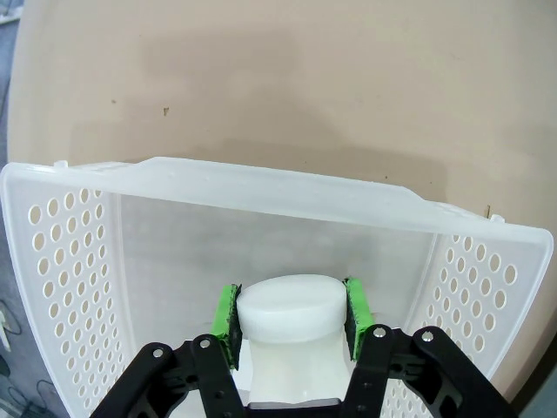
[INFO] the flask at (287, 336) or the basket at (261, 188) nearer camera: The basket
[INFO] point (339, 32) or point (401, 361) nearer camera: Point (401, 361)
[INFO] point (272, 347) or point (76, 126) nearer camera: Point (272, 347)
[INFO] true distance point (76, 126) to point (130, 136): 0.039 metres
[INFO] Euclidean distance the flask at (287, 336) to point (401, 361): 0.050 metres
